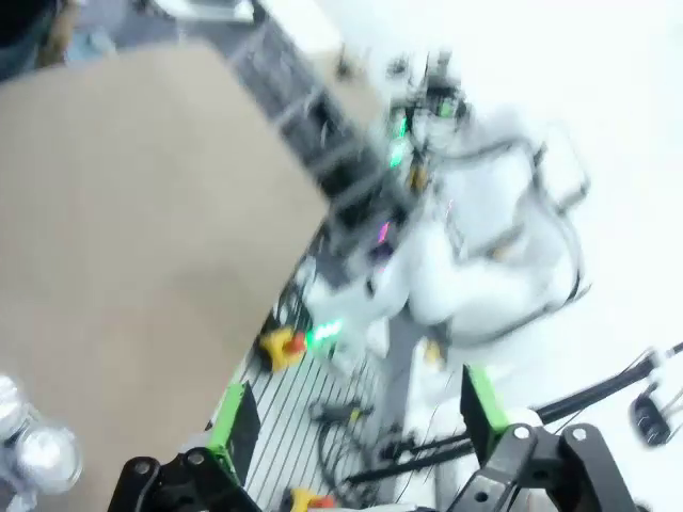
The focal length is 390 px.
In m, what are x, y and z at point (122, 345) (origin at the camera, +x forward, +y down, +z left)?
(0.437, 0.106, 0.282)

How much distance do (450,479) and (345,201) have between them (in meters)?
2.031

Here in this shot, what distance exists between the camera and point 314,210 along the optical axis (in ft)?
3.332

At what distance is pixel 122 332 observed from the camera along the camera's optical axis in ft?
1.460

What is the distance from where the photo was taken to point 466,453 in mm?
613

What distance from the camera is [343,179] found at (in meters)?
2.767

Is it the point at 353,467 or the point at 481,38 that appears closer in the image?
the point at 353,467

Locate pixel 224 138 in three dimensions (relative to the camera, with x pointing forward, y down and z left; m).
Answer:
(0.809, -0.277, 0.261)

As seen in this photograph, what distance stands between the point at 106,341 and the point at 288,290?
599 mm

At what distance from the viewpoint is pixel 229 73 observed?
37.38 inches

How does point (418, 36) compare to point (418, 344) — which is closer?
point (418, 344)

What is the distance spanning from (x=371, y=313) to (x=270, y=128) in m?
0.561

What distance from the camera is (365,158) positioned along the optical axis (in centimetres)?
263.9

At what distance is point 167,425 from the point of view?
44.0cm

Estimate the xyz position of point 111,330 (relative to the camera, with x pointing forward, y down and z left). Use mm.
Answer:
(432, 87, 294)

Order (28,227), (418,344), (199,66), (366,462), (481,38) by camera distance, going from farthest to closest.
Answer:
(481,38)
(418,344)
(366,462)
(199,66)
(28,227)

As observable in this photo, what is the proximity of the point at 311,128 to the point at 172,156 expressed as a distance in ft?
8.056

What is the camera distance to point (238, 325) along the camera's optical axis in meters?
0.631

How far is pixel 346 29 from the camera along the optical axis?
3314 millimetres

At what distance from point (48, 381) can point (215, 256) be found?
36.5 centimetres

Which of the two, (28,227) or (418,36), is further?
(418,36)

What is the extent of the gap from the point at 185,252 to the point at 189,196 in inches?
4.54

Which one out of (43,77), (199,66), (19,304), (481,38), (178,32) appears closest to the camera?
(19,304)
